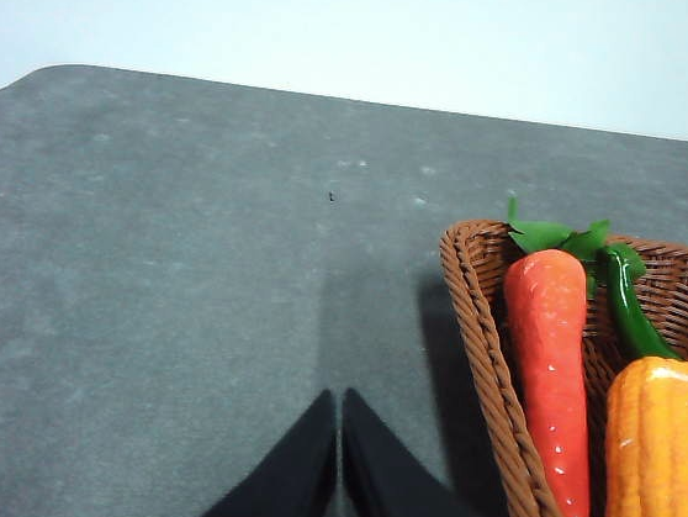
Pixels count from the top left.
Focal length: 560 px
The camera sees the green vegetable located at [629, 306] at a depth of 305 millimetres.
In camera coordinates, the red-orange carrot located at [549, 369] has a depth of 252 millimetres.
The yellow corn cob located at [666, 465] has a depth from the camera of 200 millimetres.
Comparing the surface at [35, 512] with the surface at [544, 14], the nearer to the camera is the surface at [35, 512].
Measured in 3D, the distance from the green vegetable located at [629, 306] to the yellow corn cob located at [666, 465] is 122 millimetres.
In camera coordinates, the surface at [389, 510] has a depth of 77 millimetres.
